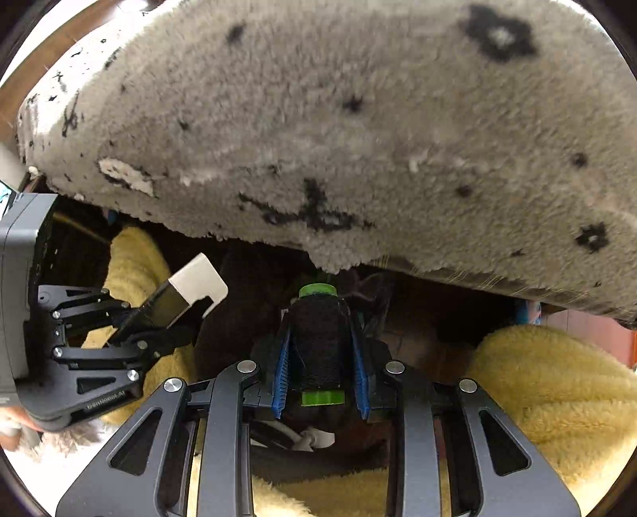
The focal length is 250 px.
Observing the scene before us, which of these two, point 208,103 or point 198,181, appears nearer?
point 208,103

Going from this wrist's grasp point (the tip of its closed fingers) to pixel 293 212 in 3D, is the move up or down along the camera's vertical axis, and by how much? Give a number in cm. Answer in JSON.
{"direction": "up", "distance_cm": 6.9}

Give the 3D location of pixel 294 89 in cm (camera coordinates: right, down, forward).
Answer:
(-0.9, -7.0, 8.1)

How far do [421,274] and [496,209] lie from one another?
91mm

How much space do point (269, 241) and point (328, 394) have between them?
17.0cm

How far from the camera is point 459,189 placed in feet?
0.32

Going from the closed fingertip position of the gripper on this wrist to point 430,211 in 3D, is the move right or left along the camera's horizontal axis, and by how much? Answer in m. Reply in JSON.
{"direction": "right", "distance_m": 0.059}

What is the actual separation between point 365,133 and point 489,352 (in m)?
0.30

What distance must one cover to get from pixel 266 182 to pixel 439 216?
102 millimetres

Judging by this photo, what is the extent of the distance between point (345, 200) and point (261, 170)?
0.170 feet

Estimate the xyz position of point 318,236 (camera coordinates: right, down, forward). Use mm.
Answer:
(0, -17, 169)

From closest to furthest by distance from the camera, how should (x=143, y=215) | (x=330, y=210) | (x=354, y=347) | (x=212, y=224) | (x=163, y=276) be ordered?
(x=354, y=347) < (x=330, y=210) < (x=212, y=224) < (x=143, y=215) < (x=163, y=276)

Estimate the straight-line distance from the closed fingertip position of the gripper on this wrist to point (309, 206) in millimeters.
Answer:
73

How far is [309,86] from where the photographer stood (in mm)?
79

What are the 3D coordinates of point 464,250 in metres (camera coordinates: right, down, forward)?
(0.093, -0.007, 0.135)

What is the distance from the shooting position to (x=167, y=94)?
91 millimetres

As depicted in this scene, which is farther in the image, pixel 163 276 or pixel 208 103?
pixel 163 276

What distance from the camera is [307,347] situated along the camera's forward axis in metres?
0.10

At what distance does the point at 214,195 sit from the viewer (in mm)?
174

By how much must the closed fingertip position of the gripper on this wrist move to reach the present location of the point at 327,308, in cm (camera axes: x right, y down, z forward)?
(0.3, -1.6, -2.3)

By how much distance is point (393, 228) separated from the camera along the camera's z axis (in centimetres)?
14.4

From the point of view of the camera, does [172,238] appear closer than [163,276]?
No

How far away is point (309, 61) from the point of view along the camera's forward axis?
6.9cm

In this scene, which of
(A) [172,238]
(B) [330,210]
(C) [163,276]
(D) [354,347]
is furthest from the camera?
(A) [172,238]

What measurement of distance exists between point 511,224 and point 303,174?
118mm

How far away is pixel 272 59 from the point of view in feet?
0.23

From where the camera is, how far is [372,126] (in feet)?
0.29
